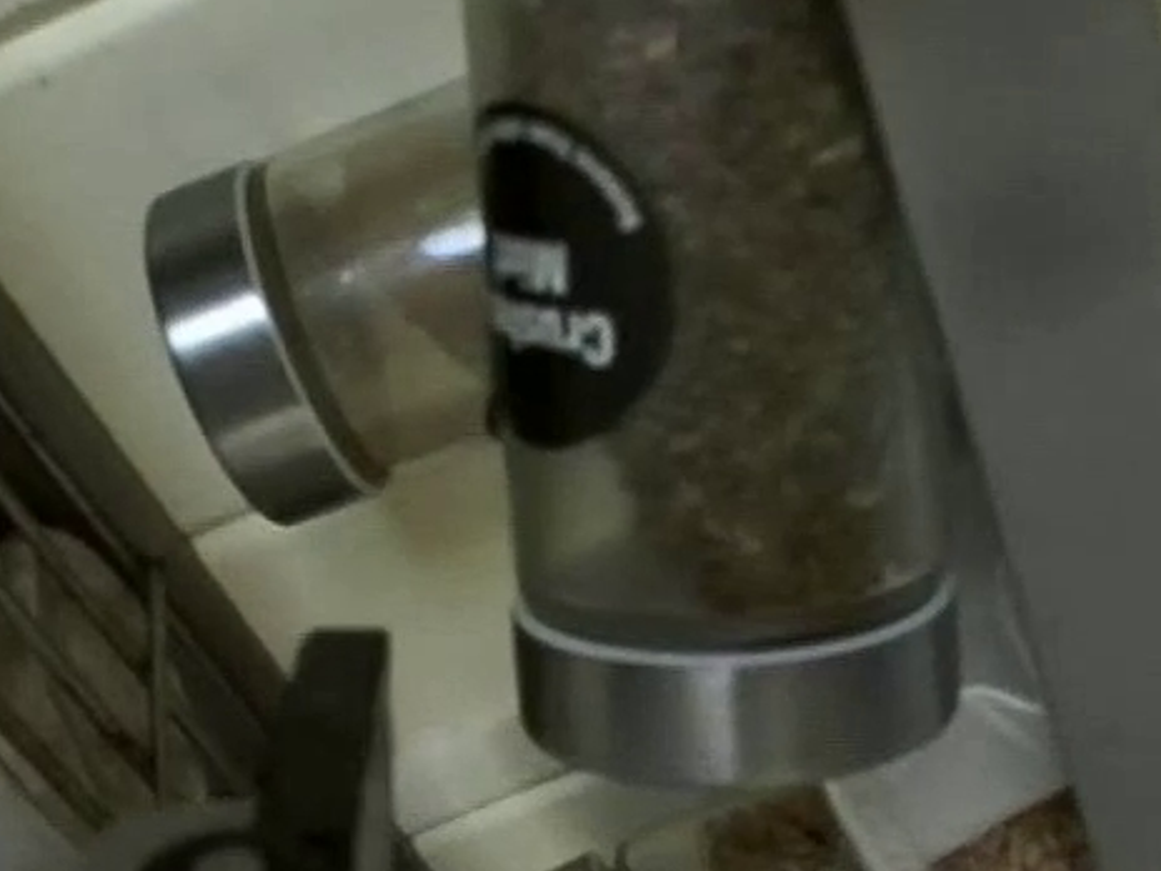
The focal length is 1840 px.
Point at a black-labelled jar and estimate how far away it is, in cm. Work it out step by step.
Location: (701, 279)
Opposite edges: (490, 288), (909, 258)
Size in pixels = √((909 − 490)² + (288 − 258)²) = 420 px
Real size ≈ 3.7 cm
Depth = focal length × real size / size in pixels = 1840 × 3.7 / 420 = 16.2 cm
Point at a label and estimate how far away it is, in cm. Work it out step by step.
Location: (579, 279)
Opposite edges: (565, 123), (591, 437)
Size in pixels = √((591 − 565)² + (437 − 123)²) = 315 px
Real size ≈ 2.8 cm
Depth = focal length × real size / size in pixels = 1840 × 2.8 / 315 = 16.4 cm
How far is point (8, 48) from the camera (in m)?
0.221
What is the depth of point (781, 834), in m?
0.270
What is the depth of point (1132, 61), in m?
0.151
